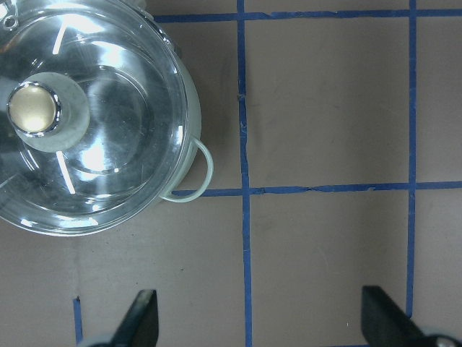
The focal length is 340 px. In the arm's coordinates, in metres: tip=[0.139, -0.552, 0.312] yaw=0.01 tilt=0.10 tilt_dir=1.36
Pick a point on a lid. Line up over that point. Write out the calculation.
Lid: at (61, 121)
Going straight down, the gripper lands at: (237, 210)
Error right in the image ≈ -0.148 m
Error up in the image ≈ 0.102 m
Image right, in the arm's axes = (cos(yaw), sin(yaw)) = (cos(0.01), sin(0.01)) = (1.000, 0.010)
Image up, in the arm's axes = (-sin(yaw), cos(yaw)) = (-0.010, 1.000)
Move = error right × image right + error up × image up = -0.148 × (1.000, 0.010) + 0.102 × (-0.010, 1.000) = (-0.149, 0.101) m
Target = tip + move = (0.139, -0.552) + (-0.149, 0.101) = (-0.010, -0.451) m
Length of the move = √((-0.149)² + 0.101²) = 0.180 m
Already lined up (within 0.02 m)? 0.180 ≥ 0.02, so no
